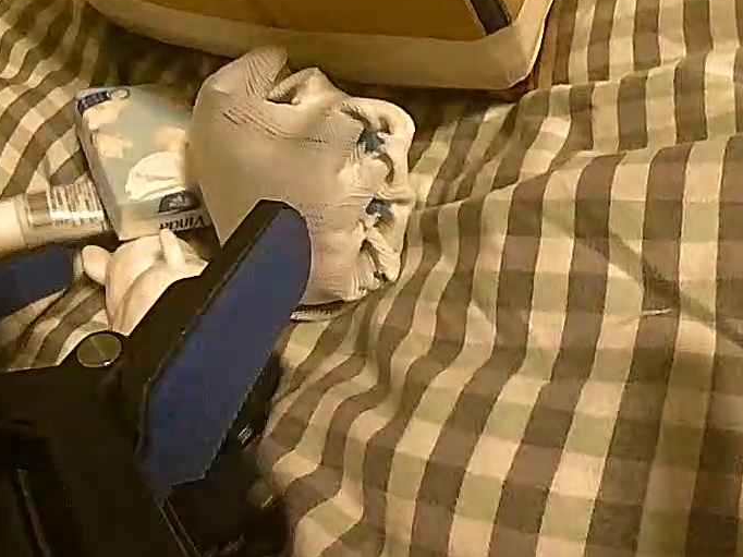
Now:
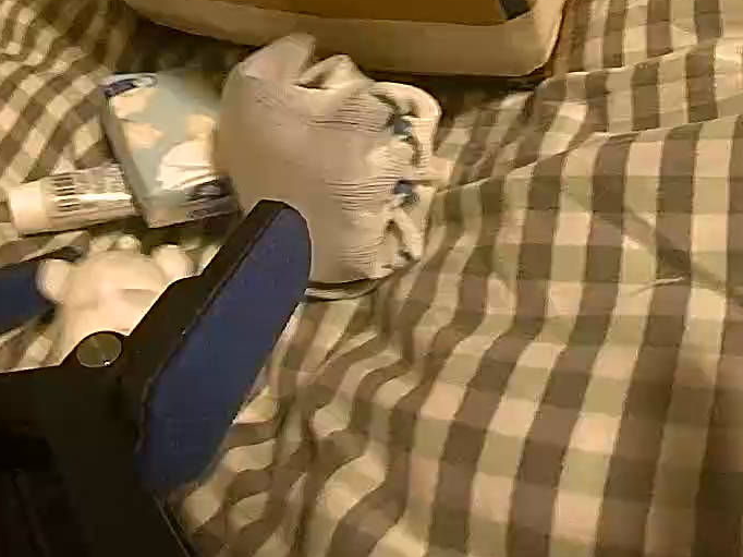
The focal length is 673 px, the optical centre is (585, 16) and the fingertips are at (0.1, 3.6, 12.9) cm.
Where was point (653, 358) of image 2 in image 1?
[639, 395]
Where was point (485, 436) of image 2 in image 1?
[463, 476]
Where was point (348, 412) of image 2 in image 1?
[320, 447]
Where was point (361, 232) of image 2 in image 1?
[333, 253]
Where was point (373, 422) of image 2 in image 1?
[347, 457]
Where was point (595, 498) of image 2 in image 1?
[578, 544]
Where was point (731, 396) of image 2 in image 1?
[721, 434]
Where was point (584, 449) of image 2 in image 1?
[567, 491]
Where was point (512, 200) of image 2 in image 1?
[491, 222]
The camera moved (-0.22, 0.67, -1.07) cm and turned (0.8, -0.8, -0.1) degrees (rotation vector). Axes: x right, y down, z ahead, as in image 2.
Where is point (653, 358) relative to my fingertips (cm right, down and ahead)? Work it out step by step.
In image 1: (639, 395)
Lens distortion: too large to triangulate
Depth ≈ 14.0 cm
Right of the camera ≈ 1.5 cm
Down from the camera ≈ 7.8 cm
Offset = (right, down, depth) - fingertips = (1.5, 7.8, 14.0) - (0.1, 3.6, 12.9) = (1.4, 4.2, 1.1) cm
Is that point where the fingertips would close? no
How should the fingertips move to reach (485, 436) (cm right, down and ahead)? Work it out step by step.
In image 1: (463, 476)
Lens distortion: too large to triangulate
Depth ≈ 12.6 cm
Right of the camera ≈ -2.2 cm
Down from the camera ≈ 9.2 cm
Offset = (right, down, depth) - fingertips = (-2.2, 9.2, 12.6) - (0.1, 3.6, 12.9) = (-2.3, 5.6, -0.3) cm
Is that point where the fingertips would close? no
